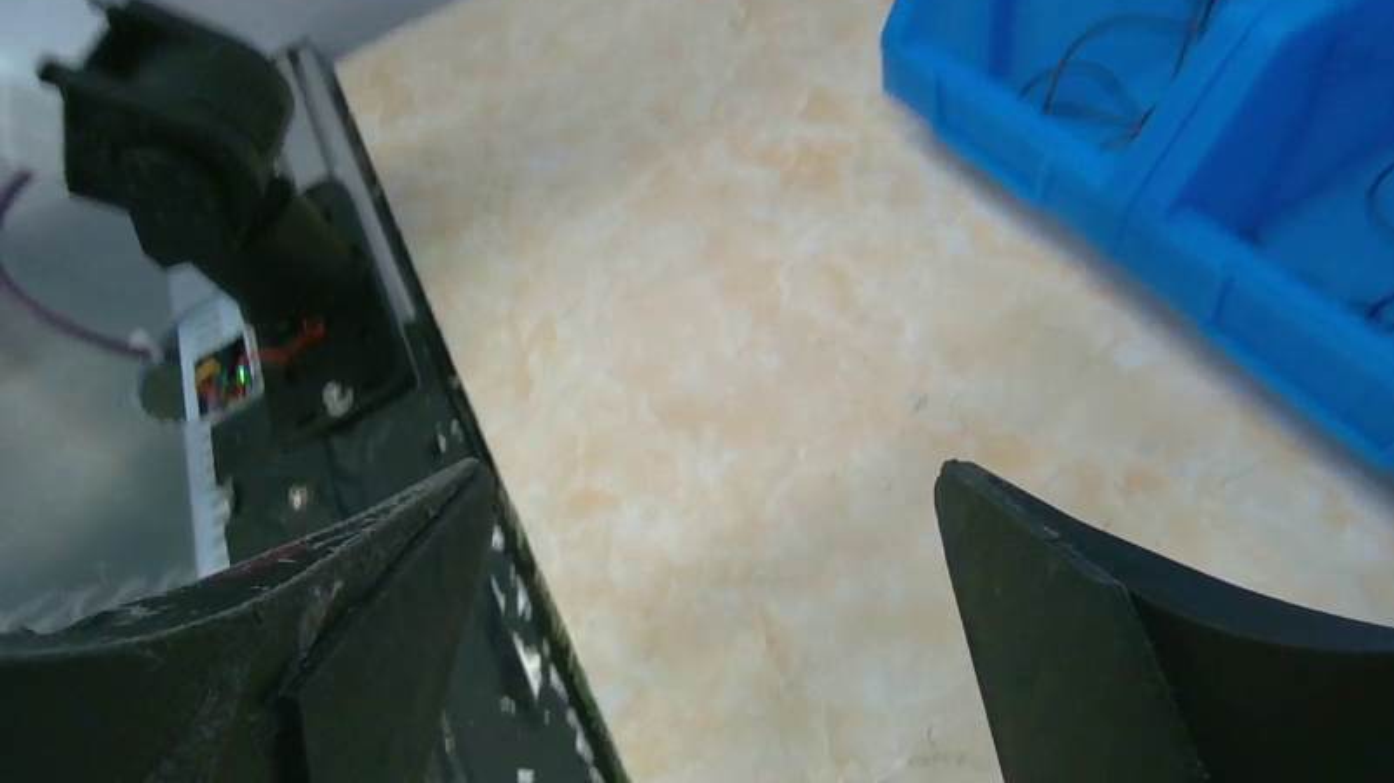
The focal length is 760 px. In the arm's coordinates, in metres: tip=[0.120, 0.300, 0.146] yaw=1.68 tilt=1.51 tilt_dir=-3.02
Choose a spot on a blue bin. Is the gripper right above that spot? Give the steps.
Blue bin: at (1243, 138)
Going straight down, the gripper lands at: (806, 667)
Error right in the picture ≈ 0.168 m
Error up in the picture ≈ 0.141 m
Picture right, in the arm's axes = (cos(yaw), sin(yaw)) = (cos(1.68), sin(1.68)) = (-0.109, 0.994)
Picture up, in the arm's axes = (-sin(yaw), cos(yaw)) = (-0.994, -0.109)
Move = error right × picture right + error up × picture up = 0.168 × (-0.109, 0.994) + 0.141 × (-0.994, -0.109) = (-0.158, 0.152) m
Target = tip + move = (0.120, 0.300) + (-0.158, 0.152) = (-0.038, 0.452) m
Length of the move = √((-0.158)² + 0.152²) = 0.219 m
Lined up (within 0.02 m)? 0.219 ≥ 0.02, so no
